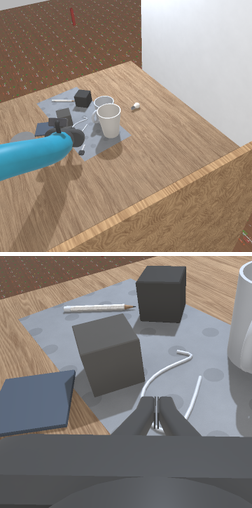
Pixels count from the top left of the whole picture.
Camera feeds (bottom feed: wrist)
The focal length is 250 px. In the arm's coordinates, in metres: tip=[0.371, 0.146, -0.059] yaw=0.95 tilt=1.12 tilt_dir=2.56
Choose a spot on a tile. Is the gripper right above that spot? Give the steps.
Tile: at (31, 405)
Spot straight below the gripper: (160, 436)
Offset right in the picture ≈ -0.120 m
Offset up in the picture ≈ 0.036 m
Picture right, in the arm's axes = (cos(yaw), sin(yaw)) = (cos(0.95), sin(0.95)) = (0.582, 0.813)
Picture up, in the arm's axes = (-sin(yaw), cos(yaw)) = (-0.813, 0.582)
Move = offset right · picture right + offset up · picture up = -0.120 · (0.582, 0.813) + 0.036 · (-0.813, 0.582) = (-0.099, -0.077) m
New position = tip + move = (0.371, 0.146) + (-0.099, -0.077) = (0.272, 0.069) m
Length of the move = √((-0.099)² + (-0.077)²) = 0.125 m
Lined up (within 0.02 m)? 0.125 ≥ 0.02, so no
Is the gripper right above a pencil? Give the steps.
Pencil: at (97, 308)
Spot straight below the gripper: (160, 436)
Offset right in the picture ≈ -0.090 m
Offset up in the picture ≈ 0.221 m
Picture right, in the arm's axes = (cos(yaw), sin(yaw)) = (cos(0.95), sin(0.95)) = (0.582, 0.813)
Picture up, in the arm's axes = (-sin(yaw), cos(yaw)) = (-0.813, 0.582)
Move = offset right · picture right + offset up · picture up = -0.090 · (0.582, 0.813) + 0.221 · (-0.813, 0.582) = (-0.232, 0.055) m
New position = tip + move = (0.371, 0.146) + (-0.232, 0.055) = (0.139, 0.201) m
Length of the move = √((-0.232)² + 0.055²) = 0.238 m
Lined up (within 0.02 m)? 0.238 ≥ 0.02, so no
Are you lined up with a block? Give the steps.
Block: at (110, 354)
Spot straight below the gripper: (160, 436)
Offset right in the picture ≈ -0.040 m
Offset up in the picture ≈ 0.055 m
Picture right, in the arm's axes = (cos(yaw), sin(yaw)) = (cos(0.95), sin(0.95)) = (0.582, 0.813)
Picture up, in the arm's axes = (-sin(yaw), cos(yaw)) = (-0.813, 0.582)
Move = offset right · picture right + offset up · picture up = -0.040 · (0.582, 0.813) + 0.055 · (-0.813, 0.582) = (-0.068, -0.001) m
New position = tip + move = (0.371, 0.146) + (-0.068, -0.001) = (0.303, 0.145) m
Length of the move = √((-0.068)² + (-0.001)²) = 0.068 m
Lined up (within 0.02 m)? 0.068 ≥ 0.02, so no
